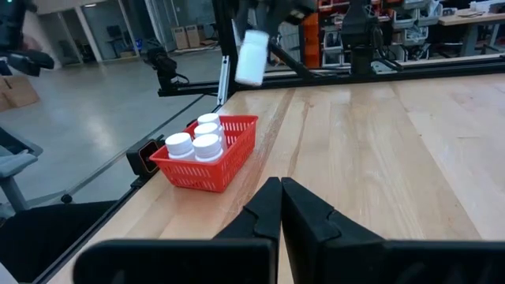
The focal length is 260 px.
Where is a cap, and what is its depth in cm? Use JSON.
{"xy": [177, 142], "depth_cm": 34.7}
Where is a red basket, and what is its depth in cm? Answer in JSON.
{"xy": [207, 177], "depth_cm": 34.1}
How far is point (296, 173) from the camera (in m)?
0.37
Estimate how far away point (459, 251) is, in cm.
3.3
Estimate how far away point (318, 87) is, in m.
0.69
